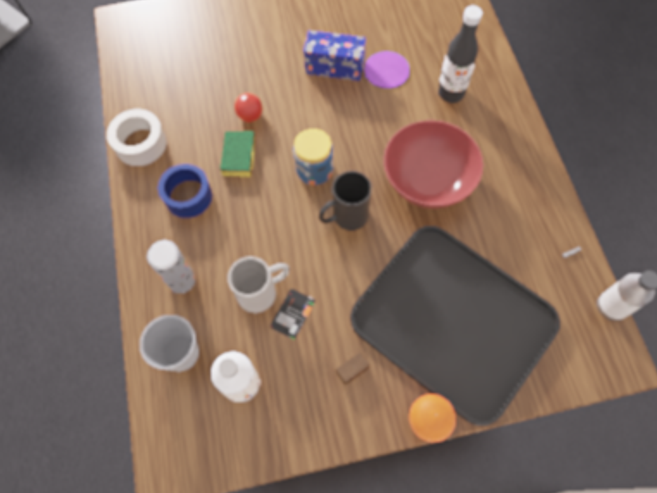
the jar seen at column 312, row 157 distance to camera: 44 inches
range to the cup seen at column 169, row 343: 42 inches
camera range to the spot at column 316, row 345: 42 inches
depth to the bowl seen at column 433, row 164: 48 inches
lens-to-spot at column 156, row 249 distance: 39 inches
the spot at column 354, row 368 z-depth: 40 inches
